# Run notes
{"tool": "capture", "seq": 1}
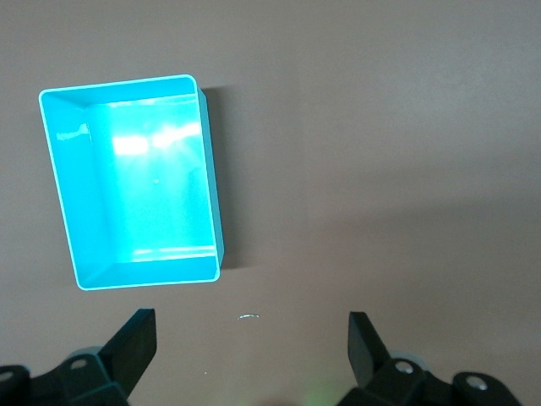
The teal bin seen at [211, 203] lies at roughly 0.526 metres from the camera.
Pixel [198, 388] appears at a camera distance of 0.683 metres.
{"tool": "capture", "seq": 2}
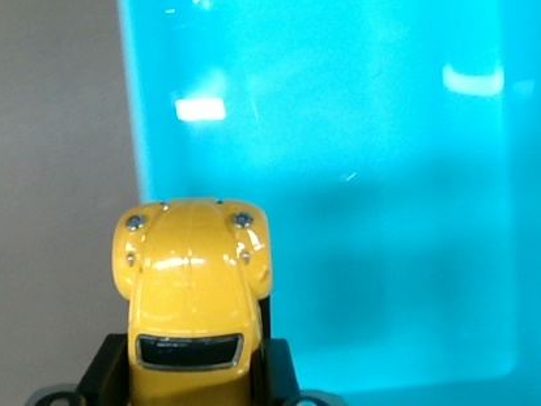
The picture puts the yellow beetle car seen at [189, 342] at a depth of 0.139 metres.
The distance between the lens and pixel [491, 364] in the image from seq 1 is 0.654 metres.
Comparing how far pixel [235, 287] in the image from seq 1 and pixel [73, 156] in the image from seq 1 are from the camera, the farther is pixel [235, 287] in the image from seq 1.
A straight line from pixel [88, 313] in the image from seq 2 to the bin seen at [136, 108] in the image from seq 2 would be 0.176 metres long.
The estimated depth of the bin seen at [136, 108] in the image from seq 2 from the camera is 0.233 metres.
